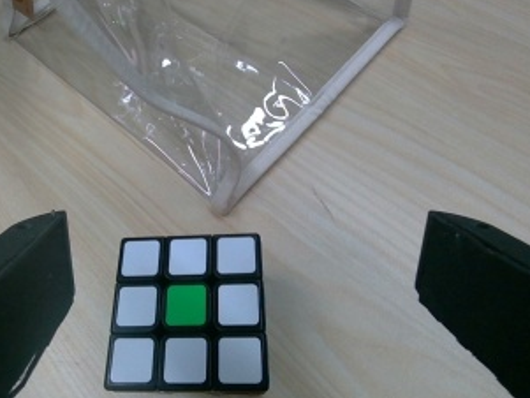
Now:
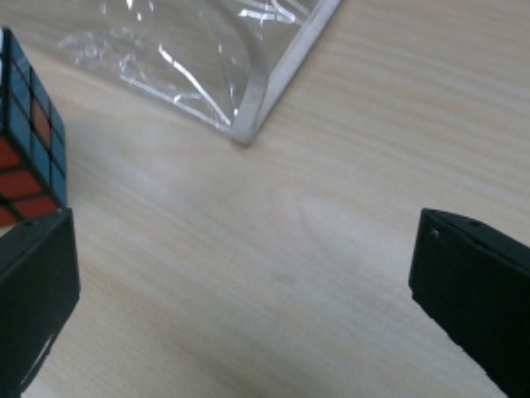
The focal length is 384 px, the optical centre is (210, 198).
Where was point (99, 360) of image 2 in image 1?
out of view
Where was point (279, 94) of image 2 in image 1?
hidden
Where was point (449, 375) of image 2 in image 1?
out of view
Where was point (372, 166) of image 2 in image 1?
out of view
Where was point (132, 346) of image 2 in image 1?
out of view
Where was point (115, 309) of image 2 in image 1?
out of view
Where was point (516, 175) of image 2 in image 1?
out of view
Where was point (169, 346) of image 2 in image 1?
out of view
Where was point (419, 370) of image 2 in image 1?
out of view
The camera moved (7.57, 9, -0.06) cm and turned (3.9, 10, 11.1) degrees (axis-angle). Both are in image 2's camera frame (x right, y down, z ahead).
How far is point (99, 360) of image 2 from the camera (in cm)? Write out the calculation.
Match in image 1: out of view, so can't triangulate
Depth ≈ 13.9 cm
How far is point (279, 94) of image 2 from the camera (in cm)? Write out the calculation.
Match in image 1: hidden, so can't triangulate
Depth ≈ 19.8 cm
